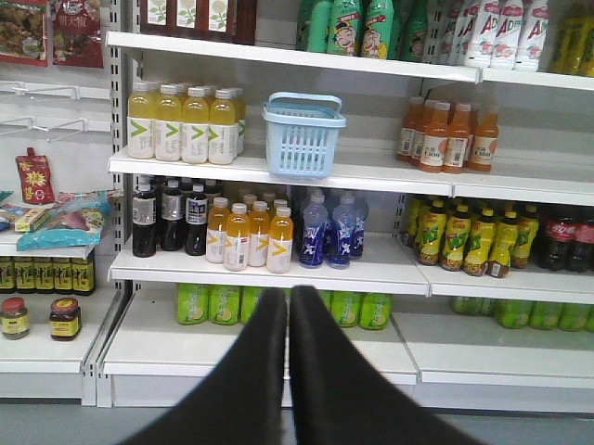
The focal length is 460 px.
What's the distance between the spot at pixel (405, 365) and the spot at pixel (184, 361) in m? A rough figure will do. Leave out the unit.
0.6

depth of the spot at pixel (31, 101)
In m, please. A rough figure will do. Leave out the unit.
1.4

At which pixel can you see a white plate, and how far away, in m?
no white plate in view

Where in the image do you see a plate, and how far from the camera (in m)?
plate not visible

